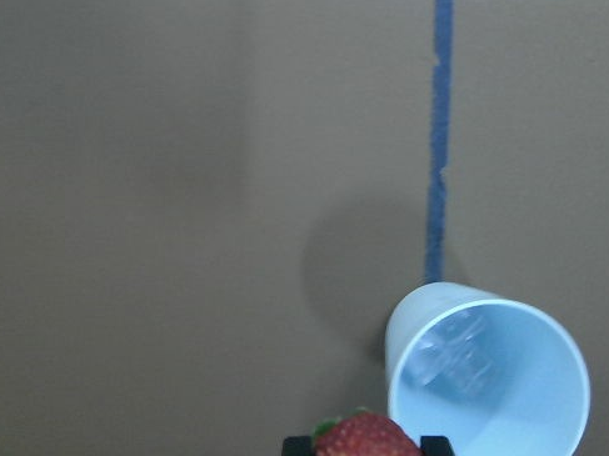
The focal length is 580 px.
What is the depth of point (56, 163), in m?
0.291
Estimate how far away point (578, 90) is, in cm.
29.7
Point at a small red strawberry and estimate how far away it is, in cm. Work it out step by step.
Location: (368, 434)
Endpoints: (315, 433), (404, 433)
Size in pixels = 404 - 315 = 89 px
Actual size ≈ 2.3 cm
Distance = focal length × actual size / size in pixels = 580 × 2.3 / 89 = 15.0 cm
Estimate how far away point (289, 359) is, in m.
0.293
